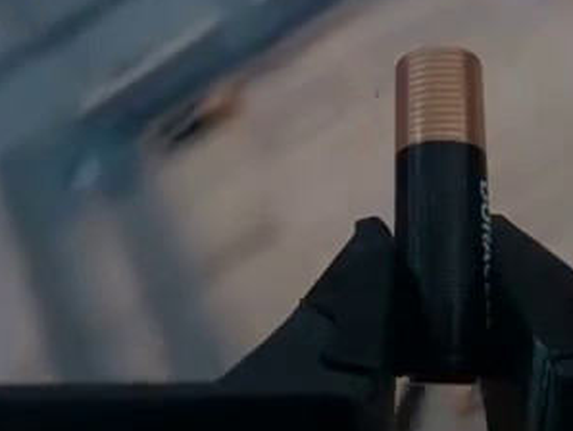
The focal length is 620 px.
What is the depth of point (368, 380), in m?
0.058
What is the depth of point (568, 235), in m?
0.285
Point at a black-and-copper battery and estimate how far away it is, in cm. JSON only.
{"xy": [443, 206], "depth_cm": 8.7}
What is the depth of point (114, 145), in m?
0.357
